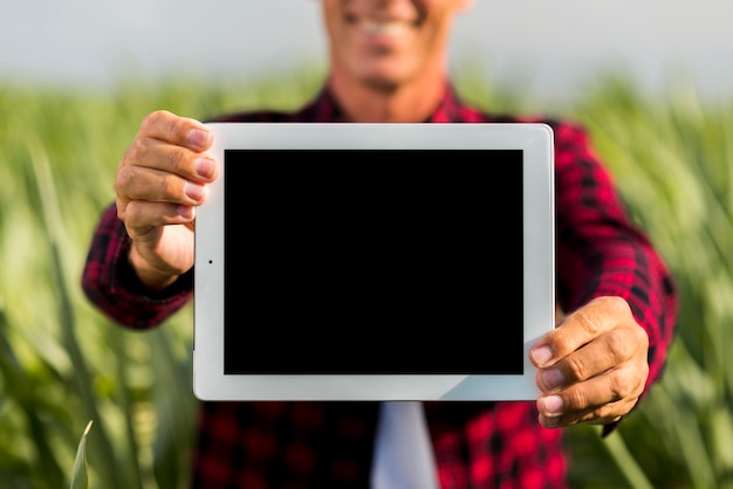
How wide should I open the fingers to get around the tablet?
0.25 metres
Which is closer to where the photo was taken from, the tablet or the shirt collar?
the tablet
how far the shirt collar located at (336, 114) from the tablet located at (372, 260)
0.38 metres
